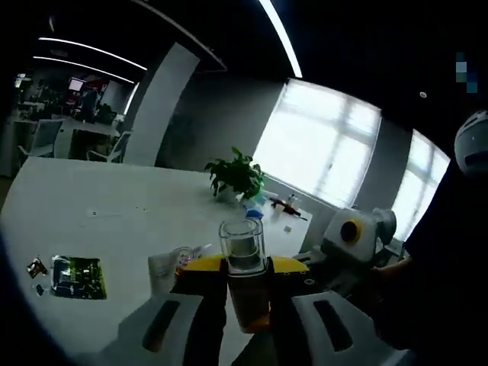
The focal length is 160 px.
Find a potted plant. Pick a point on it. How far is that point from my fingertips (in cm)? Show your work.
Where the fingertips would meet: pixel (243, 245), depth ≈ 12.4 cm
Potted plant: pixel (236, 175), depth ≈ 104.9 cm
Ahead = object depth - fingertip depth = 104.9 - 12.4 = 92.5 cm
Right of the fingertips ≈ -6.5 cm
Down from the fingertips ≈ -9.8 cm
Distance = √(ahead² + right² + down²) = √(92.5² + (-6.5)² + (-9.8)²) = 93.2 cm
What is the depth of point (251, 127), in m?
2.768
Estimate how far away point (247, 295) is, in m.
0.091
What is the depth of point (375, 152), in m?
1.885
